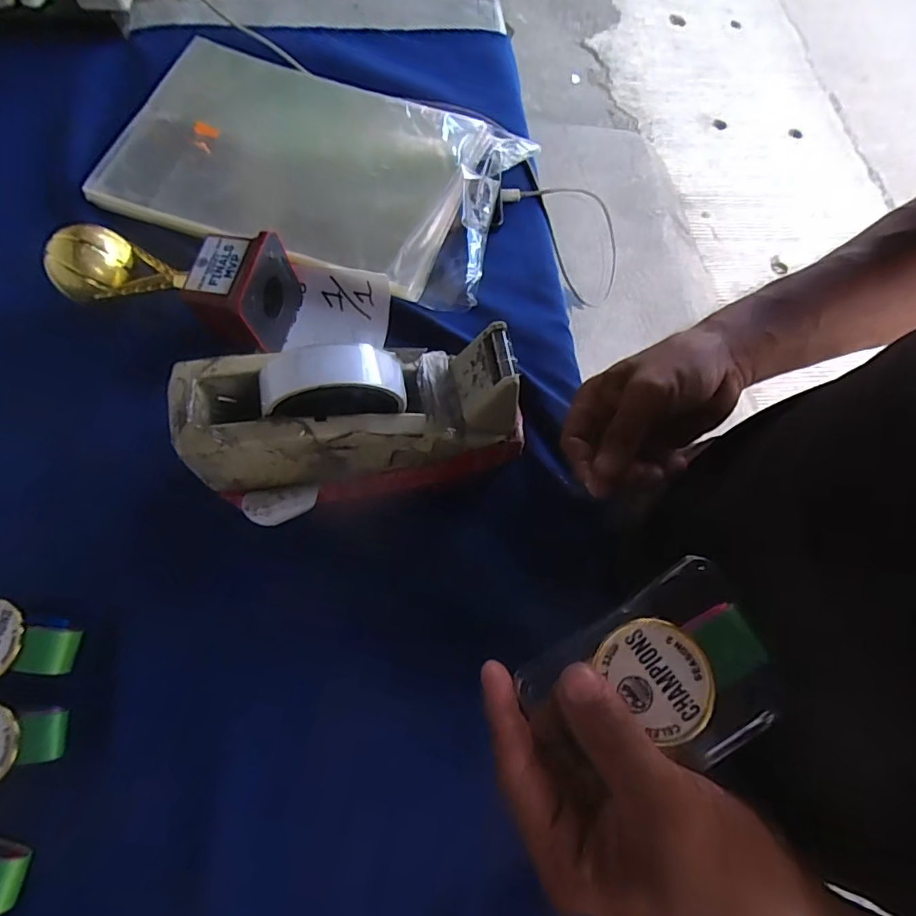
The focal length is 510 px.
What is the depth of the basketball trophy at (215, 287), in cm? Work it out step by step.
Edge pixels: (47, 278), (302, 291)
Physical size ≈ 19.5 cm
Apparent size = √((302 − 47)² + (291 − 278)²) = 255 px
Distance = focal length × physical size ÷ apparent size = 510 × 19.5 ÷ 255 = 39.0 cm
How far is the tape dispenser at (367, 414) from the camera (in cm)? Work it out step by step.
Edge pixels: (170, 443), (519, 402)
Physical size ≈ 22.5 cm
Apparent size = √((519 − 170)² + (443 − 402)²) = 351 px
Distance = focal length × physical size ÷ apparent size = 510 × 22.5 ÷ 351 = 32.7 cm
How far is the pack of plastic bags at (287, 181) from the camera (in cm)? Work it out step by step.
Edge pixels: (123, 129), (489, 238)
Physical size ≈ 33.7 cm
Apparent size = √((489 − 123)² + (238 − 129)²) = 382 px
Distance = focal length × physical size ÷ apparent size = 510 × 33.7 ÷ 382 = 45.0 cm
